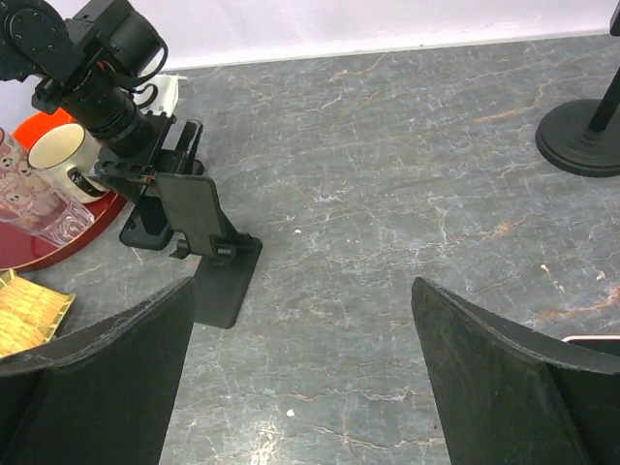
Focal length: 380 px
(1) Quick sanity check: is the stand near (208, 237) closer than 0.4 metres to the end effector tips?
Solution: Yes.
